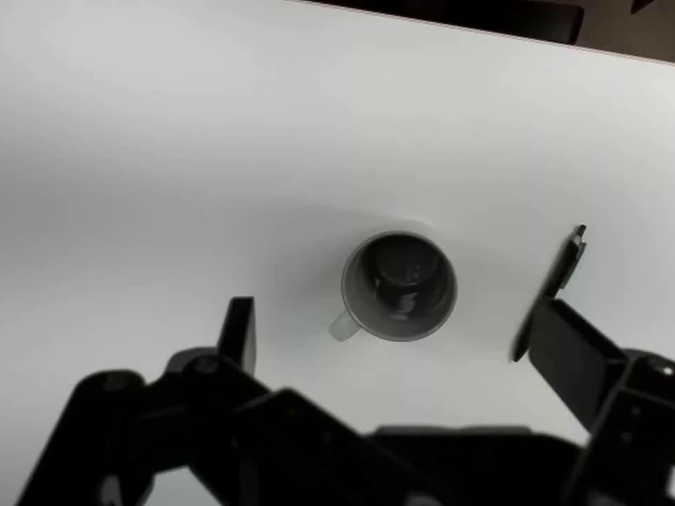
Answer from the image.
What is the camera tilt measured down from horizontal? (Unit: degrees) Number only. 76
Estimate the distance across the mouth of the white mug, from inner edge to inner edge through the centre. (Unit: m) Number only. 0.078
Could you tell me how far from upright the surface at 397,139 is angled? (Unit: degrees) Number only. 90
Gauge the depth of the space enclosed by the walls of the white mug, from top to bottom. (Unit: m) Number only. 0.122
